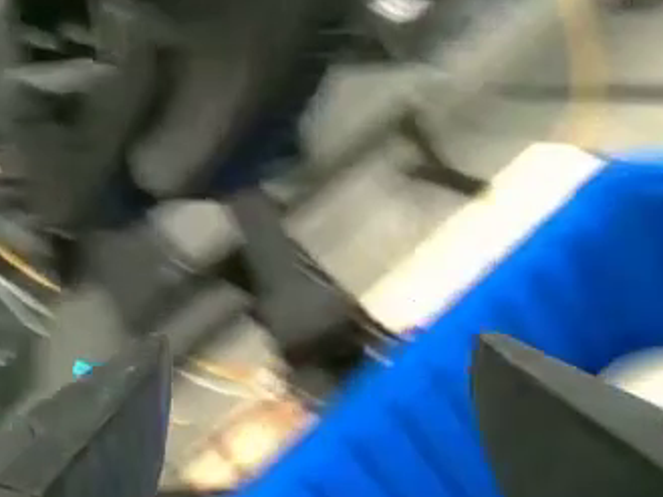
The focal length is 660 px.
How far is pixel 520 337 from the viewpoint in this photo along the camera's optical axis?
0.393m

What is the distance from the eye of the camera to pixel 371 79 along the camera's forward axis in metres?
1.186

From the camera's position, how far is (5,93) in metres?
0.218

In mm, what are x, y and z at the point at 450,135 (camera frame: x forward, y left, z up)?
(3095, -541, 523)

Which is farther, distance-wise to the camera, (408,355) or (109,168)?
(408,355)

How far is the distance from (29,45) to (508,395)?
0.687 feet

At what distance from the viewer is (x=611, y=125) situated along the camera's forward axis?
7.925ft

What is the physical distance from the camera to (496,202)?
89.0 centimetres

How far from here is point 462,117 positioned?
3188 mm

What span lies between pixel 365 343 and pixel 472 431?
241 mm

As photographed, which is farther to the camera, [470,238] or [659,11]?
[659,11]

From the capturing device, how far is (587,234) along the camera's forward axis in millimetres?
407

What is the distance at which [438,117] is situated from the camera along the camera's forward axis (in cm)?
333.5

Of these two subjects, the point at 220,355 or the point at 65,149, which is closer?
the point at 65,149

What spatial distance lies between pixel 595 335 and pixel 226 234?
660 millimetres

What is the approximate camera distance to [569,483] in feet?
0.266

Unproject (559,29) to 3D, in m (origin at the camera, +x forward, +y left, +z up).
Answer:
(3.378, -1.127, 1.099)

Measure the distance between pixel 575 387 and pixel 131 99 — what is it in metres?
0.186

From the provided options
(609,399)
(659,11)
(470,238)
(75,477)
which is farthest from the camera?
(659,11)

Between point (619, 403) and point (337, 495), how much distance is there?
0.993ft

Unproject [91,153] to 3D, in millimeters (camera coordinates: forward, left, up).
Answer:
(228, 87, 34)

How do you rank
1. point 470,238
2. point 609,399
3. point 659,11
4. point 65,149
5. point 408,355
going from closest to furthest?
point 609,399, point 65,149, point 408,355, point 470,238, point 659,11

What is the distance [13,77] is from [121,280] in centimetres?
96.5
